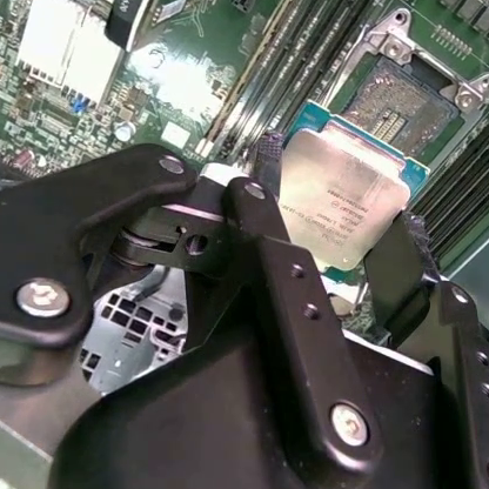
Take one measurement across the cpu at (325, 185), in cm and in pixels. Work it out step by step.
Physical span ≈ 4.1 cm
Edge pixels: (281, 159), (390, 225)
Span in pixels = √((390 − 281)² + (225 − 159)²) = 127 px
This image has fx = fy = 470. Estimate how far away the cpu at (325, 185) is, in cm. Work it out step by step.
Depth = focal length × physical span ÷ span in pixels = 470 × 4.1 ÷ 127 = 15.2 cm
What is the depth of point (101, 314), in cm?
31.6
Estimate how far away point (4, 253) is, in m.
0.06
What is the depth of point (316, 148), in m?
0.14
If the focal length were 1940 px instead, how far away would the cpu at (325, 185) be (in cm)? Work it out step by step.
Depth = focal length × physical span ÷ span in pixels = 1940 × 4.1 ÷ 127 = 62.6 cm
